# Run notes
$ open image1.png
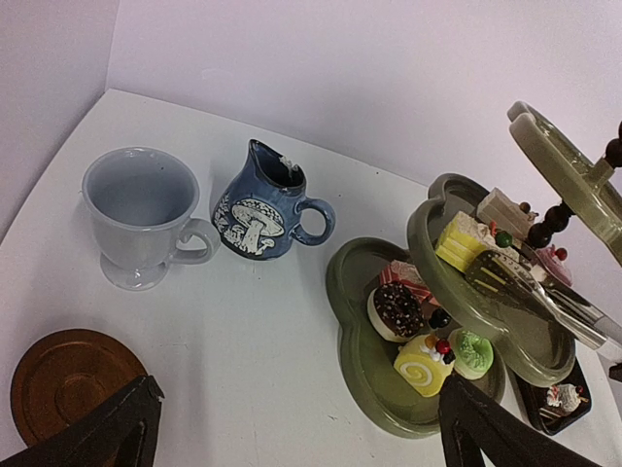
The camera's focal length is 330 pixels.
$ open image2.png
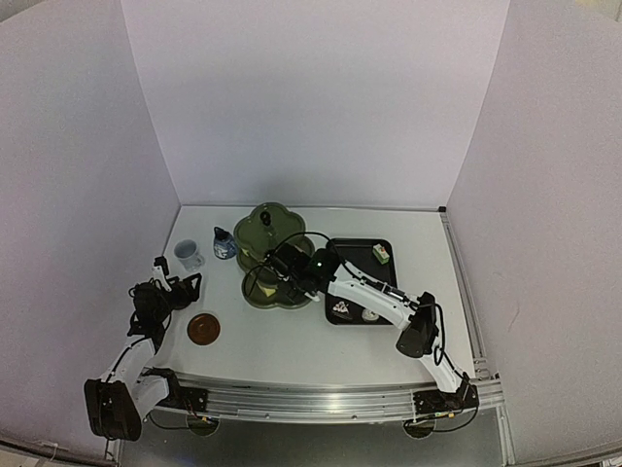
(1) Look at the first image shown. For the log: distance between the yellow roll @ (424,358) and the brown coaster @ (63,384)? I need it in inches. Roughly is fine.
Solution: 12
